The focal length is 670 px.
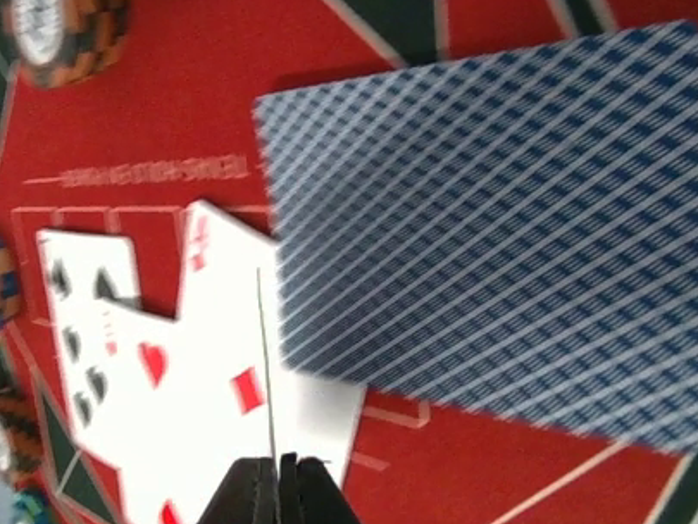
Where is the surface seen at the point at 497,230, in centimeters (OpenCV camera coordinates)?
(2.5, -0.5, 11.7)

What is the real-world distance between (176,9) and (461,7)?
79 millimetres

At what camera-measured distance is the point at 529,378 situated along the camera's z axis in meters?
0.121

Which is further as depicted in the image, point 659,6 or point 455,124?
point 455,124

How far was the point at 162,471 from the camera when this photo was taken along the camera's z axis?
0.691 feet

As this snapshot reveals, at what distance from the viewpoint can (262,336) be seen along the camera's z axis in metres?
0.160

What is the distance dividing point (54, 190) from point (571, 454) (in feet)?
0.599

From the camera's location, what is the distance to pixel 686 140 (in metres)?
0.097

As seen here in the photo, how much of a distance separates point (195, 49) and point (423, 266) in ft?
0.262

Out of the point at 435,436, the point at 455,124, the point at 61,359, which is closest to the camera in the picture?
the point at 455,124

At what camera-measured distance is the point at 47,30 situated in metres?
0.172

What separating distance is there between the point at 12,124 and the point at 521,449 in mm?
206

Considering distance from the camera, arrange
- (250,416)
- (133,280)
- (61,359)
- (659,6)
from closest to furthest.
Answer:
(659,6)
(250,416)
(133,280)
(61,359)

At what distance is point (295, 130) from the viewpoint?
0.464 feet

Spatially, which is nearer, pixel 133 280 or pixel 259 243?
pixel 259 243

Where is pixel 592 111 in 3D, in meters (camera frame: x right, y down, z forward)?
(0.036, -0.022, 0.104)

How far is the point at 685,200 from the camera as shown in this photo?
9.9cm

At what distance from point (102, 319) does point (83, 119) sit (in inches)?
2.57

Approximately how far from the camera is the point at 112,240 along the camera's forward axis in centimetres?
20.3

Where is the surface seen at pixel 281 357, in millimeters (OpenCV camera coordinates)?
(-16, 23, 161)

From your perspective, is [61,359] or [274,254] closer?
[274,254]

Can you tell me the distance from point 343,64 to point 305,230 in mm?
35

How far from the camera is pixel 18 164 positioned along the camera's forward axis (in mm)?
237
